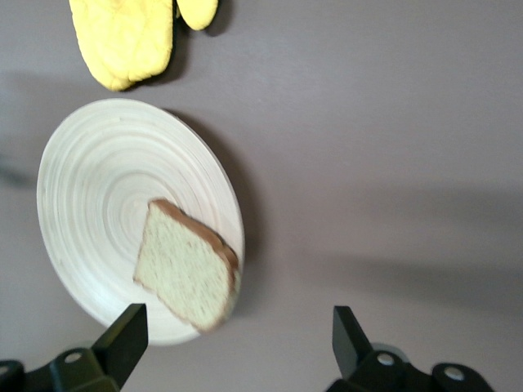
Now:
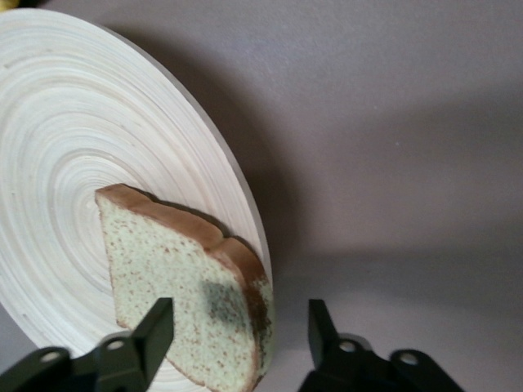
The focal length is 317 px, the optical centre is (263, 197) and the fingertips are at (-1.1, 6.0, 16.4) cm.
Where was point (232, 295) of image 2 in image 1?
[222, 275]
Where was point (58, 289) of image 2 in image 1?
[90, 249]
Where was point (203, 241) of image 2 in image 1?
[213, 245]
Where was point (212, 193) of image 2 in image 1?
[221, 221]
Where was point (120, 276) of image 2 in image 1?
[148, 251]
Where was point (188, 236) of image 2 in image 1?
[205, 240]
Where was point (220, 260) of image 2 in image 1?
[220, 256]
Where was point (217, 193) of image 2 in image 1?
[224, 222]
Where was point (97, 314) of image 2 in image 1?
[114, 271]
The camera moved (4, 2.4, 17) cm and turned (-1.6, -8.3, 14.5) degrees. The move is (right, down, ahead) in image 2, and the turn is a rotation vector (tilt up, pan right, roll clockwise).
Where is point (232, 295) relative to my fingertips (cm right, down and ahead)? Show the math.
Same point in image 1: (222, 275)
Lens distortion: small
Without the rotation = (222, 275) rotated by (1.6, 8.3, -14.5) degrees = (287, 267)
Shift in x = 287 - 232 = 55 px
Pixels from centre = 287 - 263 = 24 px
Depth = (focal length × move right - pixels from centre × move ahead) / shift = (317 × 4 - 24 × 17) / 55 = (1268 - 408) / 55 = 860 / 55 = 15.6 cm
Right of the camera = (x - centre x) × depth / focal length = (232 - 263) × 15.6 / 317 = -1.5 cm
Down from the camera = (y - centre y) × depth / focal length = (295 - 197) × 15.6 / 317 = 4.8 cm
From the fingertips = (right, down, depth) - fingertips = (-1.5, 4.8, 15.6) - (-1.1, 6.0, 16.4) = (-0.4, -1.2, -0.8) cm
Is that point where the fingertips would close? maybe
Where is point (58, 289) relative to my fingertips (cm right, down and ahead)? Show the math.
Same point in image 1: (90, 249)
Lens distortion: small
Without the rotation = (90, 249) rotated by (1.6, 8.3, -14.5) degrees = (162, 270)
Shift in x = 162 - 58 = 104 px
Pixels from centre = 162 - 263 = -101 px
Depth = (focal length × move right - pixels from centre × move ahead) / shift = (317 × 4 - (-101) × 17) / 104 = (1268 - (-1717)) / 104 = 2985 / 104 = 28.7 cm
Right of the camera ≈ -18.8 cm
Down from the camera ≈ 8.5 cm
From the fingertips = (right, down, depth) - fingertips = (-18.8, 8.5, 28.7) - (-1.1, 6.0, 16.4) = (-17.7, 2.5, 12.3) cm
Is that point where the fingertips would close? no
